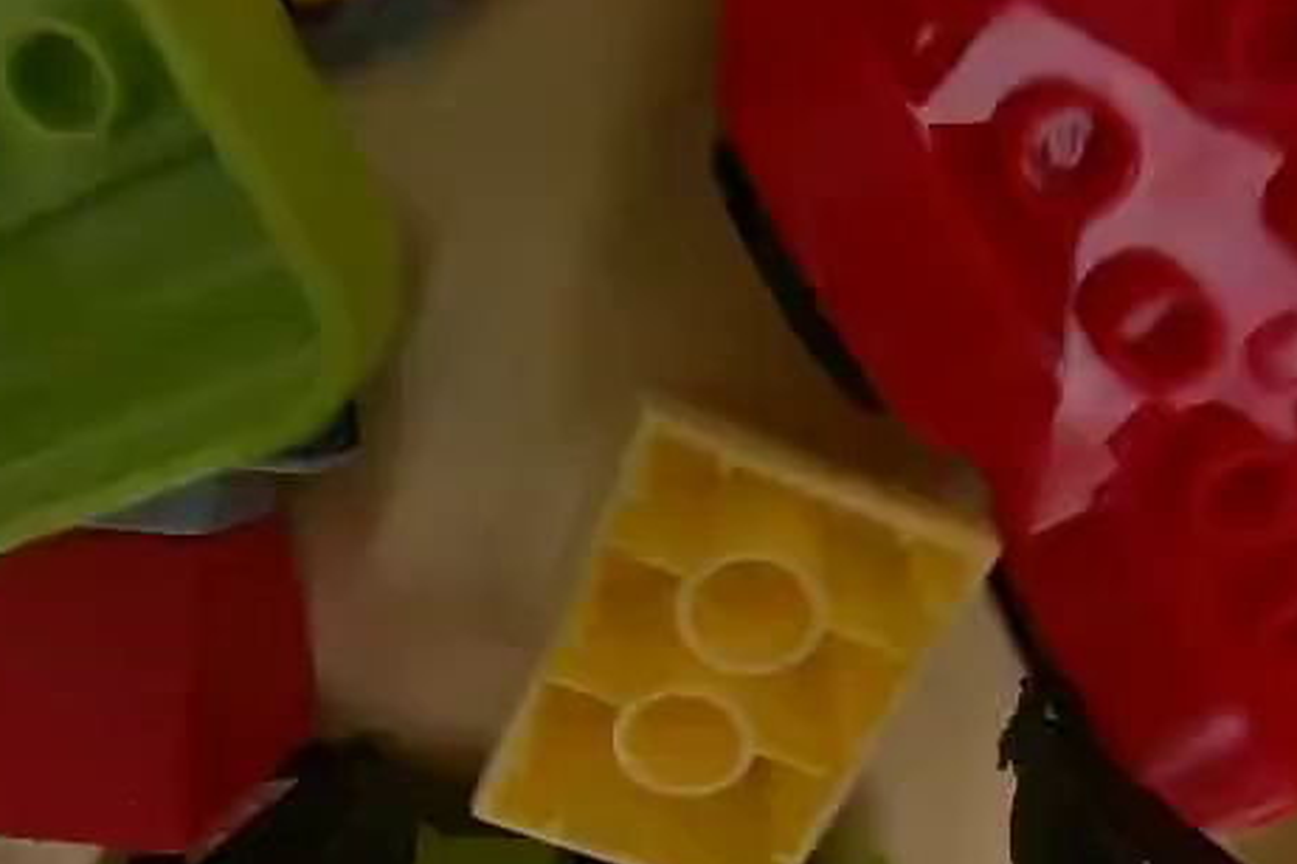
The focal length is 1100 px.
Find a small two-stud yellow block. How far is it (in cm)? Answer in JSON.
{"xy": [724, 662], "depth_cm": 8.8}
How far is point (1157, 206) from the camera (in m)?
0.072
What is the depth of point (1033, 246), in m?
0.073
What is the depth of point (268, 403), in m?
0.066
